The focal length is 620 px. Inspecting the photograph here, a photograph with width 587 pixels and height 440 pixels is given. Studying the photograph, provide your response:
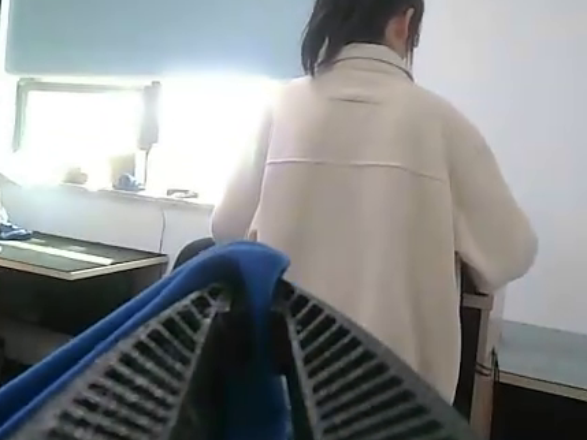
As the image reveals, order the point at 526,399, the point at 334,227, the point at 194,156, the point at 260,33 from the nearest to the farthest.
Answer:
the point at 334,227 < the point at 526,399 < the point at 260,33 < the point at 194,156

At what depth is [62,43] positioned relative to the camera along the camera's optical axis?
2.537 metres

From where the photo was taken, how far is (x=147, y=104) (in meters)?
2.483

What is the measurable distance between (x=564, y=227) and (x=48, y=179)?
2069 millimetres

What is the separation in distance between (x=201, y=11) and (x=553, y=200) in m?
1.397

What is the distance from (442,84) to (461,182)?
3.083 feet

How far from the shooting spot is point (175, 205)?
2.488 m

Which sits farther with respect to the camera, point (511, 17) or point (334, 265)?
point (511, 17)

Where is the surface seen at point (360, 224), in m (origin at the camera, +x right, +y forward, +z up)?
(0.114, 1.061, -0.008)

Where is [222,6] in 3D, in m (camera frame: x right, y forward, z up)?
(-0.263, 2.252, 0.793)

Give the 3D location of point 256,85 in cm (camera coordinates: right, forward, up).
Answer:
(-13.9, 230.1, 50.6)

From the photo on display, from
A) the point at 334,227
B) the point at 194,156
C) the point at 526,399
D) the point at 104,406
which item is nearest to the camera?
the point at 104,406

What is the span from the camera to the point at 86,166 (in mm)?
2635

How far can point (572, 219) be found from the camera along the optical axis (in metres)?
1.820

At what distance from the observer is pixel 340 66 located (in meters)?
1.087

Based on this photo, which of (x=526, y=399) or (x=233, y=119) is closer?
(x=526, y=399)

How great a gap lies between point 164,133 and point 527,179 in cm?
138.0

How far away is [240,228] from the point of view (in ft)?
4.033

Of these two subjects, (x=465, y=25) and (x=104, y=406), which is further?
(x=465, y=25)

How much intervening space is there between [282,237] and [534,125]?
3.562 feet

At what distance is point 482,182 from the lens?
109.1 centimetres

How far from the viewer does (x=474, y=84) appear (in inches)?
74.69

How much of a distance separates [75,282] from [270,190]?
64.68 inches
